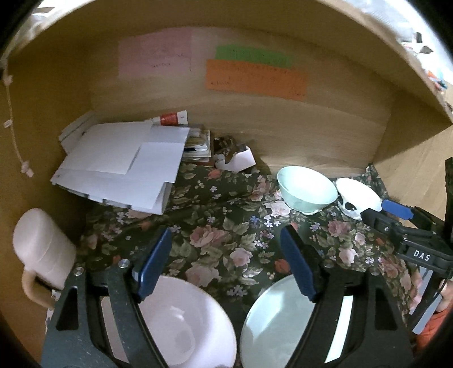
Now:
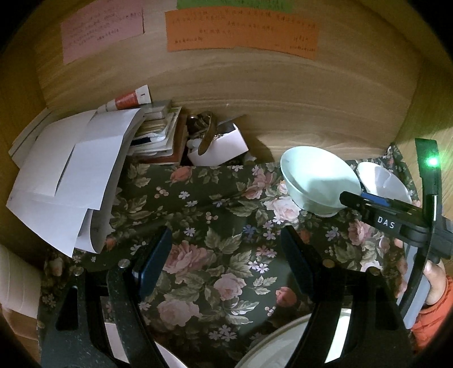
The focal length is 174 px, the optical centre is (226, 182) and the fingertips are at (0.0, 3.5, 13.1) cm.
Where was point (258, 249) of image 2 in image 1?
[261, 232]
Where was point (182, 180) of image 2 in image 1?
[215, 178]
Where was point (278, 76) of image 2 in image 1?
[278, 113]
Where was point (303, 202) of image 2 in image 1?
[292, 202]
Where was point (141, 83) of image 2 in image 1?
[182, 108]
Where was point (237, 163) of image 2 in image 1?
[247, 172]
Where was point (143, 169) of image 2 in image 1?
[192, 167]
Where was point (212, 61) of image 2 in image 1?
[235, 100]
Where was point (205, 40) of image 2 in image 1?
[231, 85]
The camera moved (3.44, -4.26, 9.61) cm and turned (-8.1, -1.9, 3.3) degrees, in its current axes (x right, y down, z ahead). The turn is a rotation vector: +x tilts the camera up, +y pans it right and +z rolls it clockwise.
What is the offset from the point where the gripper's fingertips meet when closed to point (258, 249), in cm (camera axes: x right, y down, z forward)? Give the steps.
Match in image 1: (261, 232)
Lens distortion: small
Without the rotation = (261, 232) rotated by (8.1, 1.9, -3.3) degrees = (268, 204)
Parallax in y = 204 − 249 = -45 px
Pixels from centre = 204 − 182 = 22 px
Depth = (focal length × move down − pixels from centre × move ahead) / parallax = (174 × (-4.26) − 22 × 9.61) / (-45) = (-741.24 − 211.42) / (-45) = -952.66 / (-45) = 21.2 cm
Right of the camera ≈ 4.2 cm
Down from the camera ≈ 8.8 cm
Offset = (right, down, depth) − fingertips = (4.2, 8.8, 21.2) − (0.0, 3.5, 13.1) = (4.2, 5.3, 8.1) cm
If I closed now, would that point be between the fingertips? no
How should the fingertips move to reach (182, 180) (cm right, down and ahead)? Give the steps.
Match in image 1: (215, 178)
Lens distortion: small
Without the rotation = (215, 178) rotated by (8.1, 1.9, -3.3) degrees = (220, 154)
Parallax in x = 220 − 182 = 38 px
Pixels from centre = 220 − 226 = -6 px
Depth = (focal length × move right − pixels from centre × move ahead) / parallax = (174 × 3.44 − (-6) × 9.61) / 38 = (598.56 − (-57.66)) / 38 = 656.22 / 38 = 17.3 cm
Right of the camera = (x − centre x) × depth / focal length = (182 − 226) × 17.3 / 174 = -4.4 cm
Down from the camera = (y − centre y) × depth / focal length = (180 − 182) × 17.3 / 174 = -0.2 cm
Offset = (right, down, depth) − fingertips = (-4.4, -0.2, 17.3) − (0.0, 3.5, 13.1) = (-4.4, -3.7, 4.2) cm
If I closed now, would that point be between the fingertips? no
